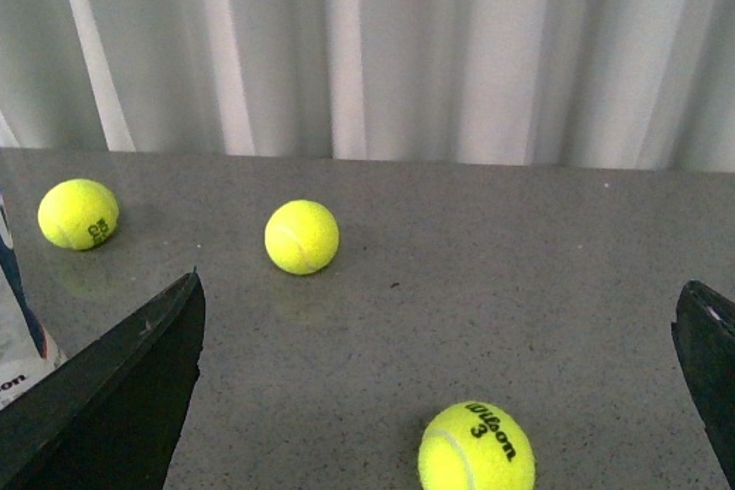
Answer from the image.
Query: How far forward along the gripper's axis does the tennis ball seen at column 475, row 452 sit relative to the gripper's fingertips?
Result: 11.5 centimeters
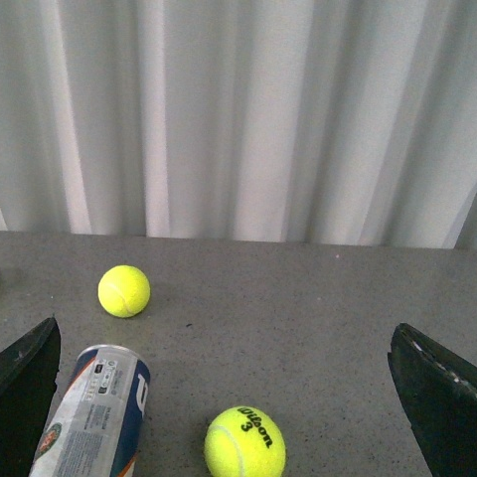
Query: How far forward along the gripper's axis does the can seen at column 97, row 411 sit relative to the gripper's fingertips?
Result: 13.9 centimeters
